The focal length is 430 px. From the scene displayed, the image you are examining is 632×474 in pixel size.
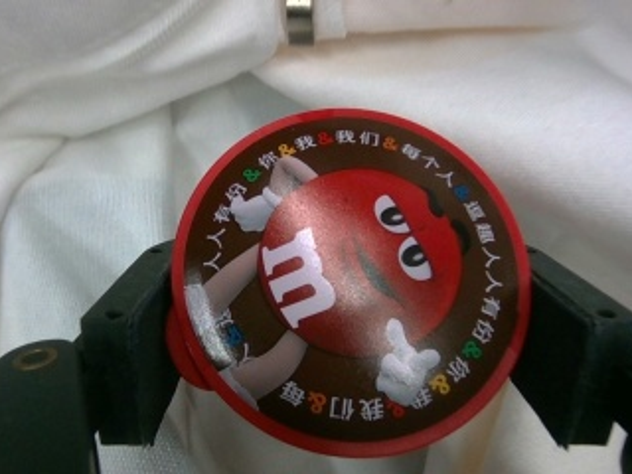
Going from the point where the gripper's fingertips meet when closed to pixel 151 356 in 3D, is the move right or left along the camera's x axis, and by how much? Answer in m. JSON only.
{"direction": "left", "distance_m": 0.033}

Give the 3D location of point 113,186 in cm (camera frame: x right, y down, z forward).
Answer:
(-6.7, -1.7, 14.0)

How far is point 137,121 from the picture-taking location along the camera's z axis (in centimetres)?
15.2

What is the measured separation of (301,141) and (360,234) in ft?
0.07

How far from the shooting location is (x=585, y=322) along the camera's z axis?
0.07m

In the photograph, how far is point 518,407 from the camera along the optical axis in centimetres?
11.1

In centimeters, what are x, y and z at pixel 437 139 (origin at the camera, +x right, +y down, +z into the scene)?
(2.3, -1.9, 8.3)

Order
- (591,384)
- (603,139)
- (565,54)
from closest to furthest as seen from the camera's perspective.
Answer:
1. (591,384)
2. (603,139)
3. (565,54)

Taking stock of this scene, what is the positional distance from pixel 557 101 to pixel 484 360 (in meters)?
0.07

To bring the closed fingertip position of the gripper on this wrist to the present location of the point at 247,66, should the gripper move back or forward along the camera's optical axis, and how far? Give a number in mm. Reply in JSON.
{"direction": "forward", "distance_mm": 21}

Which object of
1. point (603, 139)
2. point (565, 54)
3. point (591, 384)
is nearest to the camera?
point (591, 384)

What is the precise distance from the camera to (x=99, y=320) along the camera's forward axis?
0.06m

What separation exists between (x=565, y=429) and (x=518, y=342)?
15 mm

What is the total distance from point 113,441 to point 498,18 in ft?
0.48

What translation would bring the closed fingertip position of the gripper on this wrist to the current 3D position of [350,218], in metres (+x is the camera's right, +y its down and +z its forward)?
(0.001, -0.012, -0.034)

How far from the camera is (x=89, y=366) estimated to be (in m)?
0.07

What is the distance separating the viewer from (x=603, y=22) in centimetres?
13.3

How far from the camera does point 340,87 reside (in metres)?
0.13

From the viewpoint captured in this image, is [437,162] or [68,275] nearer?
[437,162]

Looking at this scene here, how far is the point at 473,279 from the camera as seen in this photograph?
3.04 inches

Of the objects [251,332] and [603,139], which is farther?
[603,139]

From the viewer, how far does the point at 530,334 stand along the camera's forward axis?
0.266 feet

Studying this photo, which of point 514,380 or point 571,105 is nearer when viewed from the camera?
point 514,380

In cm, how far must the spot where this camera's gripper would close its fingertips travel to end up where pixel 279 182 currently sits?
4.0

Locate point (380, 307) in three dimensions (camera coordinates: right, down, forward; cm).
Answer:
(1.1, 1.2, 7.4)

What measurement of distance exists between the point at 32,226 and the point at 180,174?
2.05 inches

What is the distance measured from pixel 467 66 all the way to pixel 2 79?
0.430 ft
